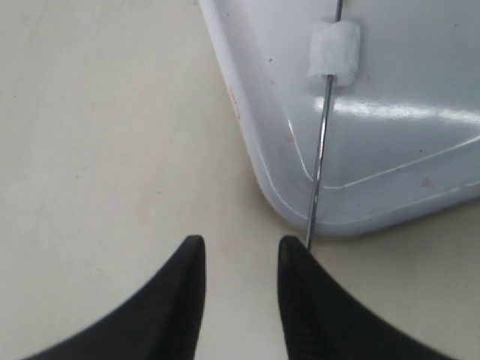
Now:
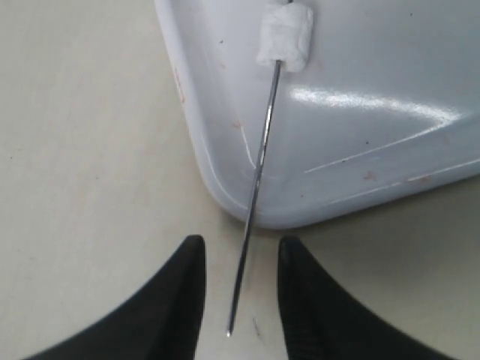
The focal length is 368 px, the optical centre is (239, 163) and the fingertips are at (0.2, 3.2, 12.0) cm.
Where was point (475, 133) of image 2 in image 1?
out of view
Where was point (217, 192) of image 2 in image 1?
[276, 203]
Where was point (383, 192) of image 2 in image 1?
[442, 198]
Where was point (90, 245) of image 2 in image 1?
[154, 256]
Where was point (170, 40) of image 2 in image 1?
[223, 60]
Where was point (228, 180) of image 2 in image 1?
[286, 191]
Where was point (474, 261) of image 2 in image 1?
out of view
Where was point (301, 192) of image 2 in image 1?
[359, 201]
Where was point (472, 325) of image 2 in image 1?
out of view
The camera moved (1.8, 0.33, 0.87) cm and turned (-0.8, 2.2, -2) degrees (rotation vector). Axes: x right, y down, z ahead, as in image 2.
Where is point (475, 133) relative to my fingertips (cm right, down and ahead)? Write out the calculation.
In image 1: out of view, so can't triangulate
Depth by eye ~ 13.5 cm
Right of the camera = (x - centre x) * depth / focal length = (475 - 239) * 13.5 / 368 = 8.7 cm
Down from the camera = (y - centre y) * depth / focal length = (133 - 163) * 13.5 / 368 = -1.1 cm
From the fingertips = (right, down, depth) - fingertips = (8.7, -1.1, 13.5) - (0.2, 3.2, 12.0) = (8.5, -4.3, 1.5) cm
Would closing now pinch that exact spot? no
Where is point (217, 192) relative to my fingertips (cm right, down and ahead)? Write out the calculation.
In image 1: (276, 203)
Lens distortion: small
Corrected for the turn = (276, 203) rotated by (0.8, -2.2, 2) degrees = (260, 199)
Disparity in x = 260 - 217 = 43 px
Pixels from centre = 260 - 239 = 21 px
Depth = (focal length * move right - pixels from centre * move ahead) / disparity = (368 * 1.8 - 21 * 0.87) / 43 = (662.4 - 18.27) / 43 = 644.13 / 43 = 15.0 cm
Right of the camera = (x - centre x) * depth / focal length = (217 - 239) * 15.0 / 368 = -0.9 cm
Down from the camera = (y - centre y) * depth / focal length = (192 - 163) * 15.0 / 368 = 1.2 cm
From the fingertips = (right, down, depth) - fingertips = (-0.9, 1.2, 15.0) - (0.2, 3.2, 12.0) = (-1.1, -2.0, 3.0) cm
Would closing now pinch that exact spot? no
